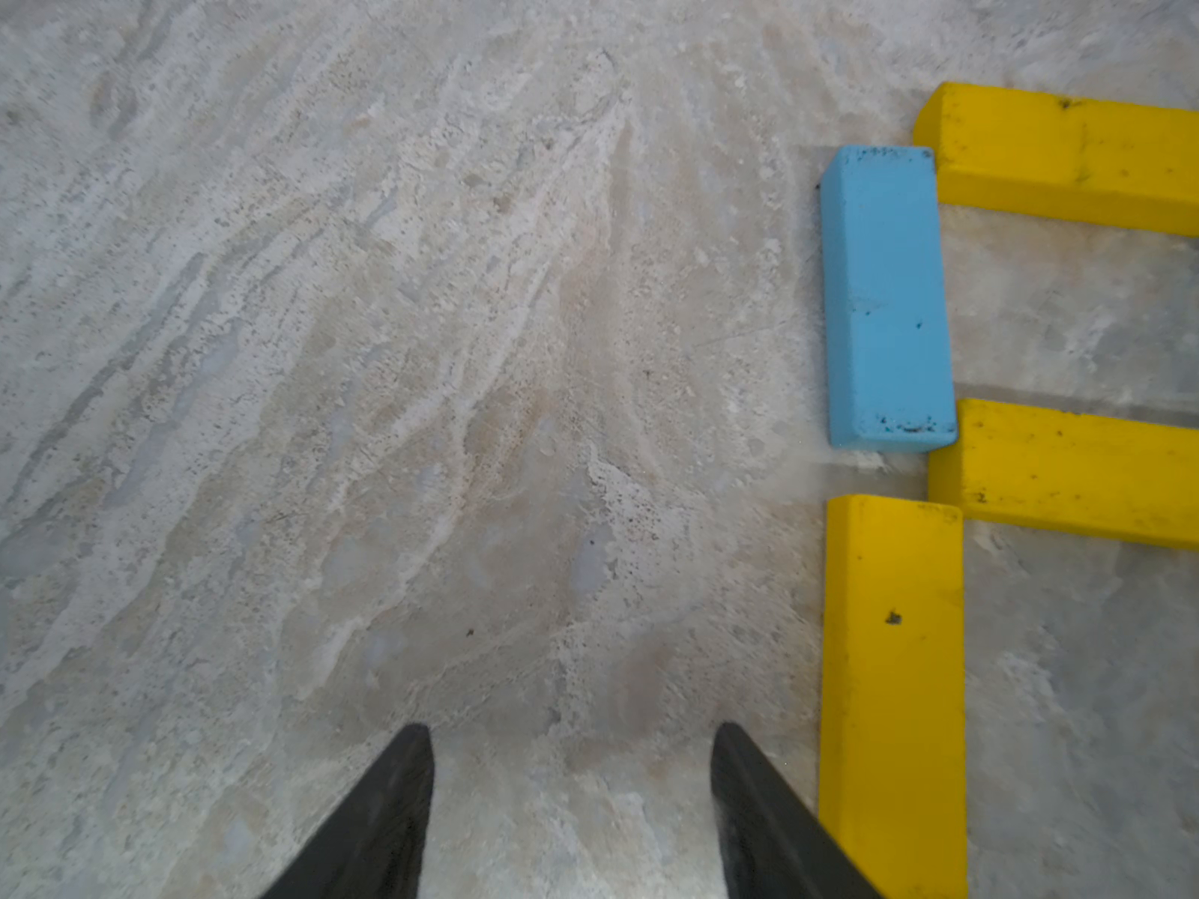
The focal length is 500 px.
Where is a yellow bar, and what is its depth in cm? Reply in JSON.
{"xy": [1095, 476], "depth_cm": 13.5}
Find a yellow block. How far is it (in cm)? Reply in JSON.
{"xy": [1040, 154], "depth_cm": 15.1}
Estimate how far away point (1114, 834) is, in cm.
13.4
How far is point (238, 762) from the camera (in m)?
0.143
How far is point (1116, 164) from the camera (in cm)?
15.0
